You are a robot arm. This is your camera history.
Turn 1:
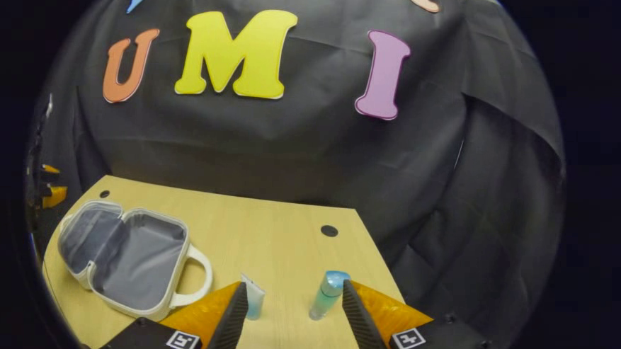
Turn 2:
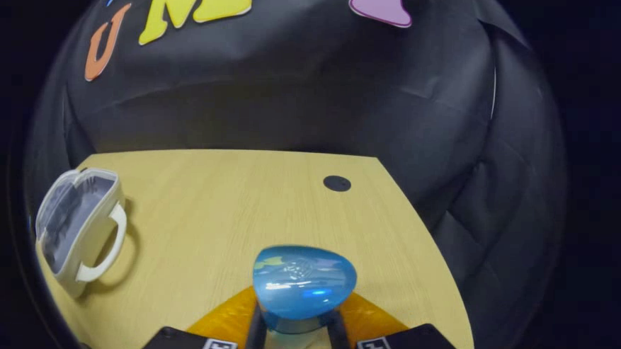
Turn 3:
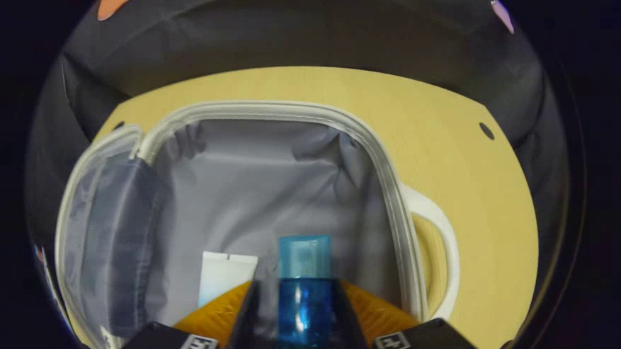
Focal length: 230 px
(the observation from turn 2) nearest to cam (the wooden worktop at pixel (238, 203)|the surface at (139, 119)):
the wooden worktop at pixel (238, 203)
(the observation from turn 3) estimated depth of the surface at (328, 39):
44.6 centimetres
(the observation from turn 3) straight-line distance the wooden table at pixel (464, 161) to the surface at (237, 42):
52.3 centimetres
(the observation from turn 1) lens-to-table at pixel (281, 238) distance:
62.4 centimetres
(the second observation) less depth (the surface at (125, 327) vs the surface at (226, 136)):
the surface at (125, 327)
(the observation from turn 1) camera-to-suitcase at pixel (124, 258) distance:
35.5 centimetres
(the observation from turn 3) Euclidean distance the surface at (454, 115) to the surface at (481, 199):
20.8 centimetres
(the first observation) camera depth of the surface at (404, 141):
78.1 centimetres
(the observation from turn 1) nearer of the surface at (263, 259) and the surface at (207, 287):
the surface at (207, 287)
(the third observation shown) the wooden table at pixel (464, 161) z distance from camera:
29.2 centimetres
